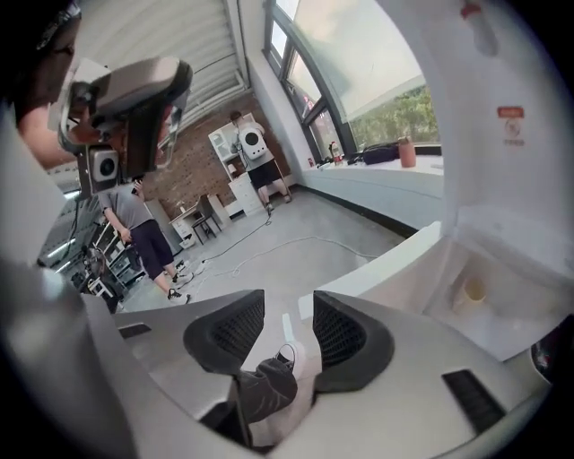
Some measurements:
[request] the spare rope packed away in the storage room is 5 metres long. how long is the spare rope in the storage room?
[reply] 5 metres
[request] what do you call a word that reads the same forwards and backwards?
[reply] it's called a palindrome.
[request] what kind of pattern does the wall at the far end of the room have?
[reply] reddish-brown brick pattern
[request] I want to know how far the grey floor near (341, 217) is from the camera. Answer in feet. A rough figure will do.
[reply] 4 ft.
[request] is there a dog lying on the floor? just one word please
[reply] no
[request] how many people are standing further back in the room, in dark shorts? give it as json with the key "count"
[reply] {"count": 2}
